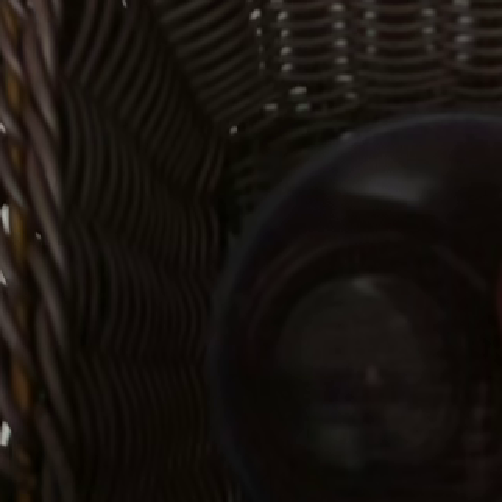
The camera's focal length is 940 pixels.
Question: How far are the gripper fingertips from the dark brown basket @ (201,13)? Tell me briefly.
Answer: Around 103mm to the dark brown basket.

